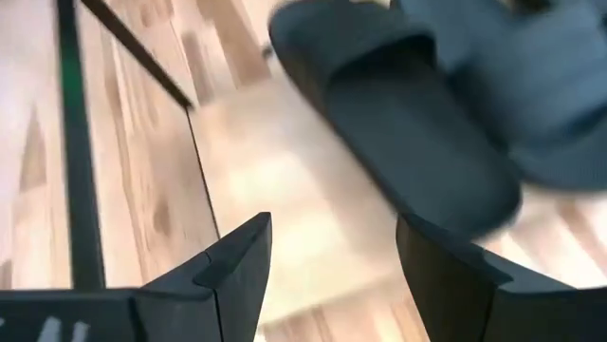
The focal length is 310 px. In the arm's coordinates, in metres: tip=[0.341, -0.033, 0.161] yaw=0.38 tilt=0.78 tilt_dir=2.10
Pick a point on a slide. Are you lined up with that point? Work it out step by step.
Slide: pixel (416, 142)
Spot straight below the gripper: (348, 265)
Error right in the image ~ 0.053 m
Error up in the image ~ 0.081 m
Image right, in the arm's axes = (cos(yaw), sin(yaw)) = (cos(0.38), sin(0.38)) = (0.929, 0.371)
Image up, in the arm's axes = (-sin(yaw), cos(yaw)) = (-0.371, 0.929)
Move = error right * image right + error up * image up = 0.053 * (0.929, 0.371) + 0.081 * (-0.371, 0.929) = (0.019, 0.095) m
Target = tip + move = (0.341, -0.033) + (0.019, 0.095) = (0.360, 0.062) m
Distance to move = sqrt(0.019**2 + 0.095**2) = 0.097 m
Lined up (within 0.02 m)? 0.097 >= 0.02, so no
